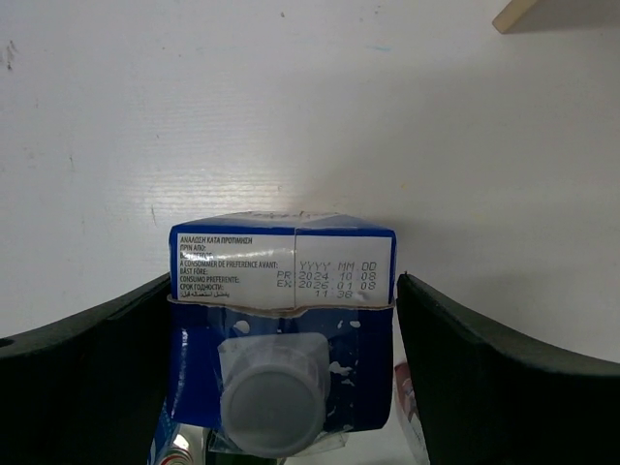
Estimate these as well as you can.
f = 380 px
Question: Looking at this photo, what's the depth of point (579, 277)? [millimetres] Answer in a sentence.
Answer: Point (579, 277) is at a depth of 337 mm.

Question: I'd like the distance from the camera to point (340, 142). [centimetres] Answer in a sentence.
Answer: The camera is separated from point (340, 142) by 33 cm.

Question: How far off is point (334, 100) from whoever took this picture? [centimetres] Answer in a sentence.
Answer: Along the camera's viewing axis, point (334, 100) is 33 cm out.

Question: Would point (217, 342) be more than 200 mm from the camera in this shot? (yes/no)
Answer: no

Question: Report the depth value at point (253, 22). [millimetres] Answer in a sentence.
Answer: In this image, the depth of point (253, 22) is roughly 326 mm.

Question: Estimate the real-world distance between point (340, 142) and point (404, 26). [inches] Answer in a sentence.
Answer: The real-world distance between point (340, 142) and point (404, 26) is approximately 4 in.

